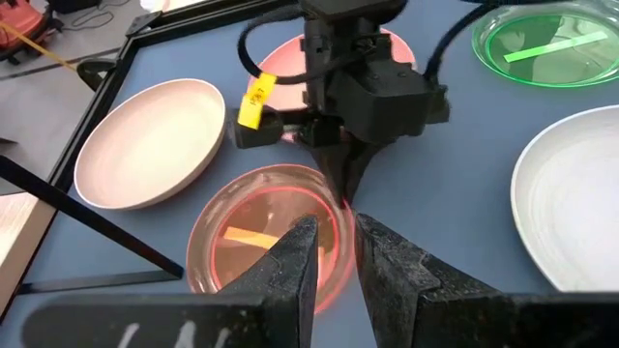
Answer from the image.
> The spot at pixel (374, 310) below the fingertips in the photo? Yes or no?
yes
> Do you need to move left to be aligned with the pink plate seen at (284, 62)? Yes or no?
yes
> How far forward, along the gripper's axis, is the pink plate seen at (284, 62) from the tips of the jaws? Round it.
roughly 33 centimetres
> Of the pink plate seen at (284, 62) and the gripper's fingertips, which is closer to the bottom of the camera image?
the gripper's fingertips
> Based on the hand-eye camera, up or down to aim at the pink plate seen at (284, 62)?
up
